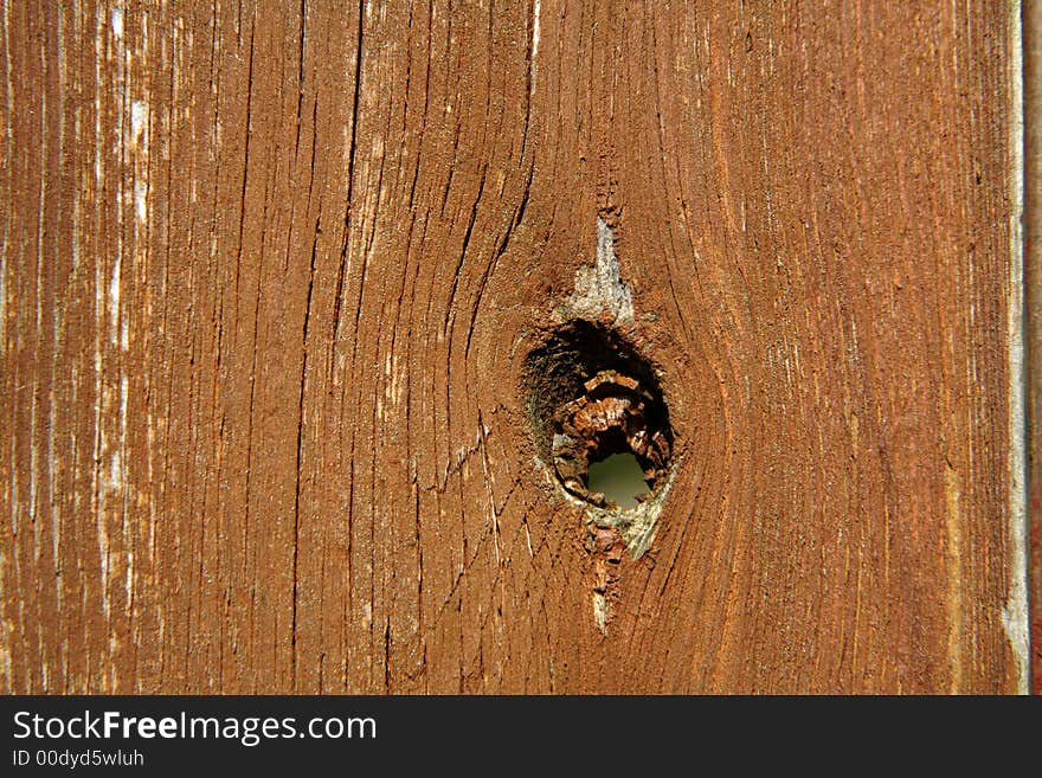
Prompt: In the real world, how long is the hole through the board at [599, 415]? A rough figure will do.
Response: My estimate is 3 cm.

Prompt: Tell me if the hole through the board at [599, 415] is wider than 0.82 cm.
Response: yep

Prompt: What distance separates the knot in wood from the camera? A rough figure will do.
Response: About 20 cm.

